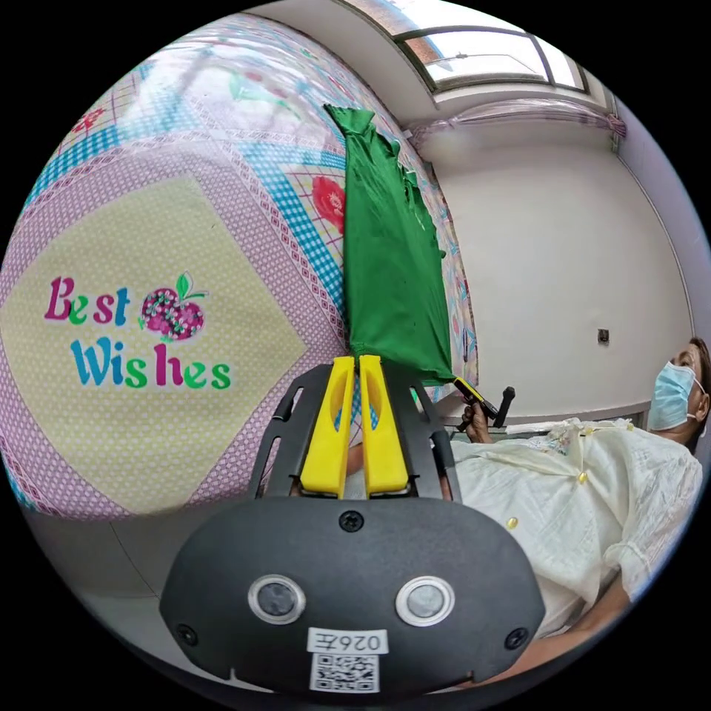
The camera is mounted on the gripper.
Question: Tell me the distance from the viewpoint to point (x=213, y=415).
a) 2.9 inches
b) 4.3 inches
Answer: b

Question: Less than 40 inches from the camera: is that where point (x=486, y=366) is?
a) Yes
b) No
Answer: b

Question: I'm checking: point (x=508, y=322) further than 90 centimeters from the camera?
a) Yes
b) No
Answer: a

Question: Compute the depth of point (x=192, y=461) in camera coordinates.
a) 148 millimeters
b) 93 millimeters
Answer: b

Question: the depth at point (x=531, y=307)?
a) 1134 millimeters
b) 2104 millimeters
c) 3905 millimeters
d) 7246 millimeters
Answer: a

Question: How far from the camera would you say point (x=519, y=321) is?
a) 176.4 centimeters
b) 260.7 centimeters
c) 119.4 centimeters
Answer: c

